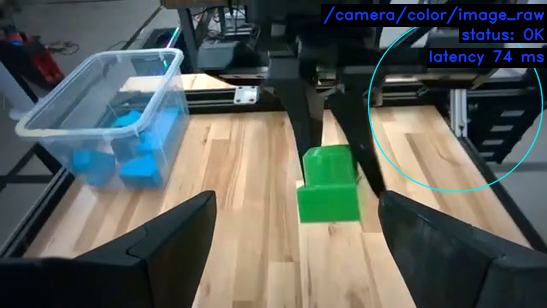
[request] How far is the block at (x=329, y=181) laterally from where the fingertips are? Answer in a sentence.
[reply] Measured sideways from the fingers, the position of the block at (x=329, y=181) is 19 mm right.
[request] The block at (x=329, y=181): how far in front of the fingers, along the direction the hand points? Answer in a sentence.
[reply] Along where the gripper points, the separation between its tips and the block at (x=329, y=181) is 38 mm.
